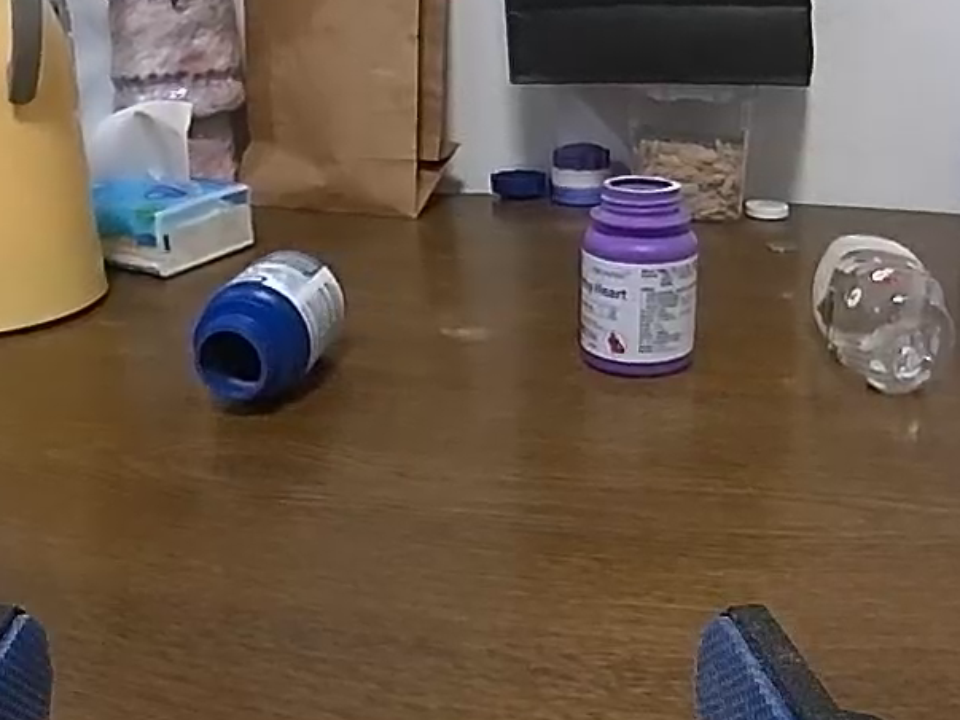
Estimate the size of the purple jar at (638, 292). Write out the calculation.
Real size ≈ 10.5 cm
Opposite edges: (634, 377), (644, 176)
Size in pixels = sqrt((644 - 634)^2 + (377 - 176)^2) = 201 px
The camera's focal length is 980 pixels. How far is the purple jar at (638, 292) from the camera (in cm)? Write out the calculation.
Depth = focal length * real size / size in pixels = 980 * 10.5 / 201 = 51.2 cm
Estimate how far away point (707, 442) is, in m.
0.44
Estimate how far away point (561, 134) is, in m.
0.91
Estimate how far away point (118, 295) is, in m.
0.70
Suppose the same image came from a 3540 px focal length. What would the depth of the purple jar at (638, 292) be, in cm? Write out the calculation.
Depth = focal length * real size / size in pixels = 3540 * 10.5 / 201 = 184.9 cm
